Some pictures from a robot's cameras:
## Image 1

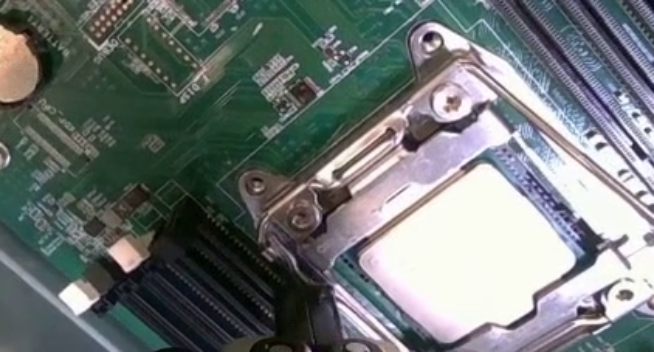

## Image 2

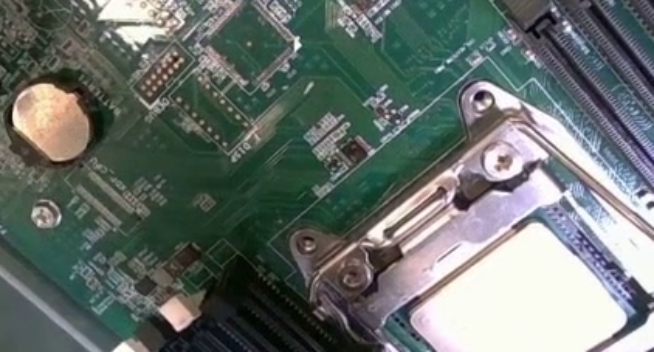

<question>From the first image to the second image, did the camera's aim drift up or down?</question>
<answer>up</answer>
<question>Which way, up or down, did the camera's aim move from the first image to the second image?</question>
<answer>up</answer>
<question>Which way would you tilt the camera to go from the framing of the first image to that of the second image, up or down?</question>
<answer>up</answer>
